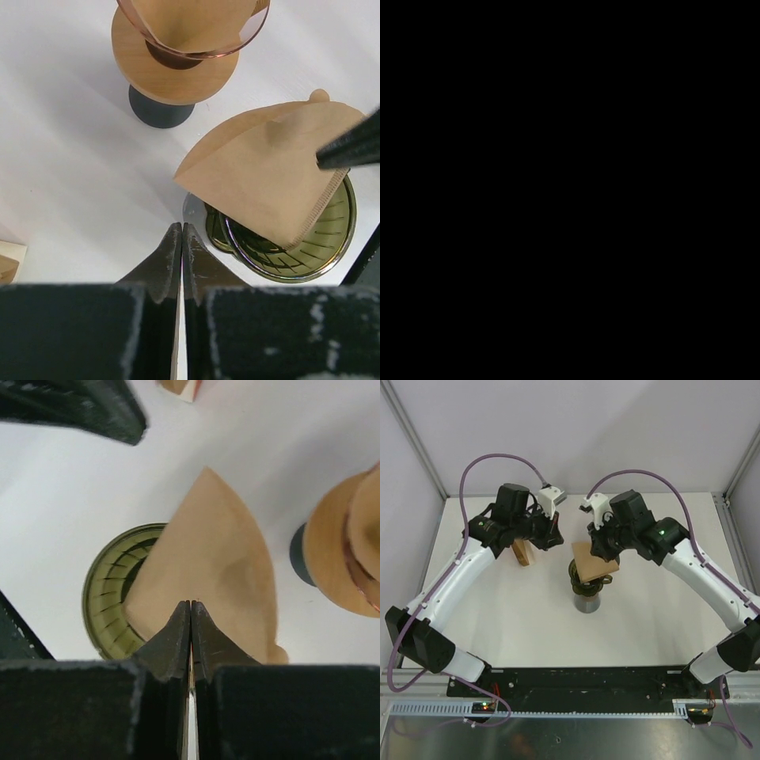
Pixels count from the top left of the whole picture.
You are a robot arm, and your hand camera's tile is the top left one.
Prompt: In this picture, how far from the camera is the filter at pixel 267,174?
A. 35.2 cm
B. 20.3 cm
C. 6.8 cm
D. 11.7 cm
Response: B.

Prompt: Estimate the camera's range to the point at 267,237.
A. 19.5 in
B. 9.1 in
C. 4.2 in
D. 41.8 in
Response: B.

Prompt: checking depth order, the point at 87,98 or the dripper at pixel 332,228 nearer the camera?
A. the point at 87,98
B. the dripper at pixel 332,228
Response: B.

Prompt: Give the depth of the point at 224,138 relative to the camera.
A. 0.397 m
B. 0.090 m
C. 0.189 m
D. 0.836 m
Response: C.

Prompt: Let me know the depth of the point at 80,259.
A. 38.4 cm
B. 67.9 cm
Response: A.

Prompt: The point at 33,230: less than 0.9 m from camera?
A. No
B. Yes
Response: B.

